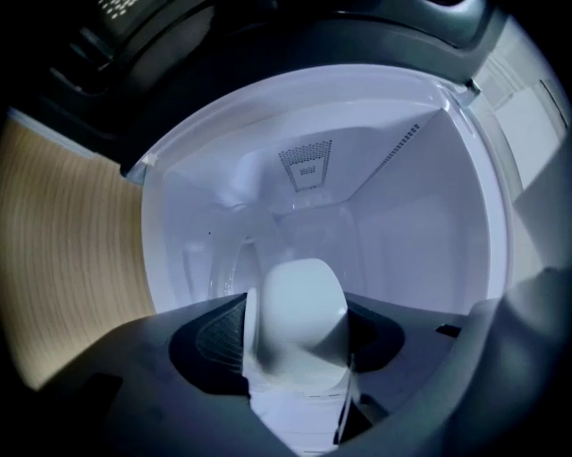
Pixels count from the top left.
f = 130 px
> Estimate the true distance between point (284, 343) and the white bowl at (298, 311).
2.0 centimetres
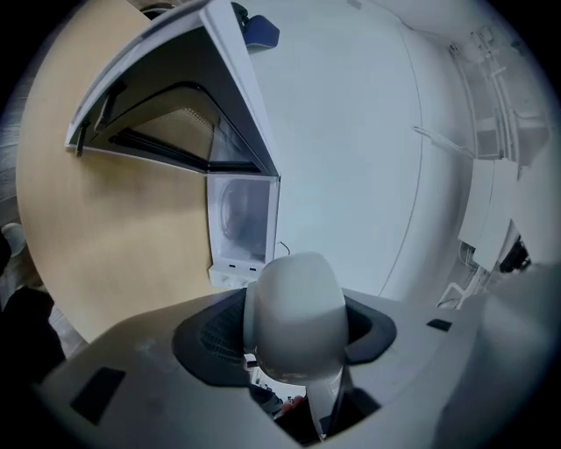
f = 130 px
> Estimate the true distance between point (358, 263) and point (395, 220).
47.3 centimetres
